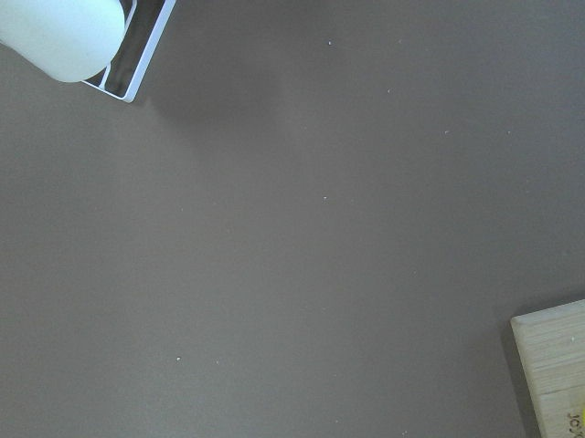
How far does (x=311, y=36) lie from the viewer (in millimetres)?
368

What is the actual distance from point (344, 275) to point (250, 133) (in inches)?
5.91

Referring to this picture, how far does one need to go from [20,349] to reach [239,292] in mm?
222

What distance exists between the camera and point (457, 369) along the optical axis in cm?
37.0

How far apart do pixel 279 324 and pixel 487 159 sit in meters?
0.230

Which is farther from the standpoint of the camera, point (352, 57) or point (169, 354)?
point (169, 354)

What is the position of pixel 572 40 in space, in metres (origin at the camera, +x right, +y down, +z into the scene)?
(0.231, -0.150, 0.348)

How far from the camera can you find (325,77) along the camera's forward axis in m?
0.368

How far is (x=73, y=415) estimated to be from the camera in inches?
15.93

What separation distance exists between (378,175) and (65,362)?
0.341m

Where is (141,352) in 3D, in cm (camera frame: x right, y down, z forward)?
(-14.1, 12.2, 39.6)

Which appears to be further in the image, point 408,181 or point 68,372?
point 68,372

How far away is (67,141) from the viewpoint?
392mm

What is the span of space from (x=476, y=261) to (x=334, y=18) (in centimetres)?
24.2

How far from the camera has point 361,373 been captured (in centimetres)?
37.8

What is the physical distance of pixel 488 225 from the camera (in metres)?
0.362

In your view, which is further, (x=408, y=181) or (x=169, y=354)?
(x=169, y=354)

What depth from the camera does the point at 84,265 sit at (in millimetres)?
396

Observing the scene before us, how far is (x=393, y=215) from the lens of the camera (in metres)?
0.369

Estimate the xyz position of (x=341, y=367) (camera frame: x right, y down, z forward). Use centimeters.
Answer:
(4.3, 13.0, 37.9)

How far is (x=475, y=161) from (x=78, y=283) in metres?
0.374
